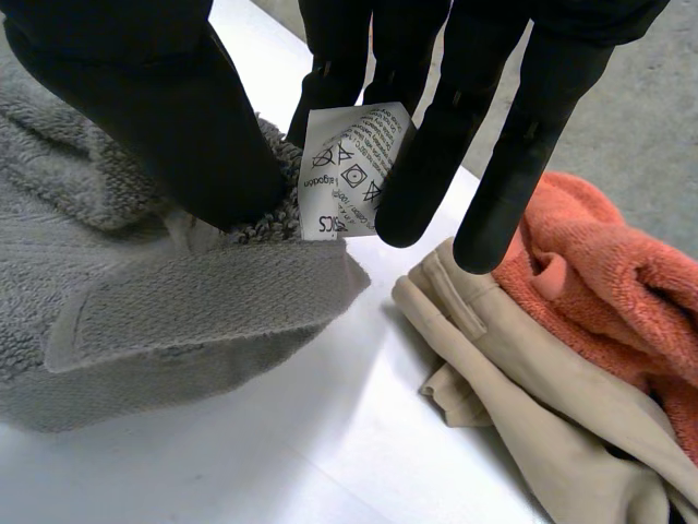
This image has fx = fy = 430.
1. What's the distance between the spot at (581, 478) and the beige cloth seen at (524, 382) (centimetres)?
About 5.1 centimetres, straight-line.
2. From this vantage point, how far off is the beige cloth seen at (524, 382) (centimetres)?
22.3 centimetres, roughly.
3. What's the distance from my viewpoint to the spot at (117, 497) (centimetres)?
I'd estimate 13.9 centimetres.
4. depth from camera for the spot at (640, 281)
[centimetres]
Looks like 18.9 centimetres.
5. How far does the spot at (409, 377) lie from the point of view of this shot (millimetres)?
It's about 241 millimetres away.
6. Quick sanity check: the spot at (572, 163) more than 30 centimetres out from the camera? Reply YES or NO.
YES
